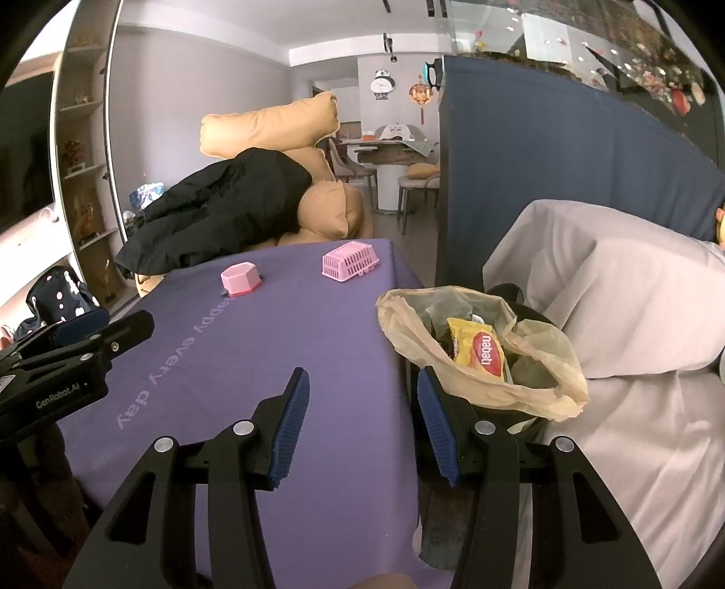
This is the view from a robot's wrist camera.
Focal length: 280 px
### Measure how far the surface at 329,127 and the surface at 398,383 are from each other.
45.4 inches

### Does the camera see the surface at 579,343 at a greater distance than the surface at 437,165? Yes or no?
no

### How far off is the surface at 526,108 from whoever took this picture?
13.4 inches

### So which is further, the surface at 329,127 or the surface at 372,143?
the surface at 372,143

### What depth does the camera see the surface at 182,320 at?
14.7 inches

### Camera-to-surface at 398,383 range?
9.6 inches

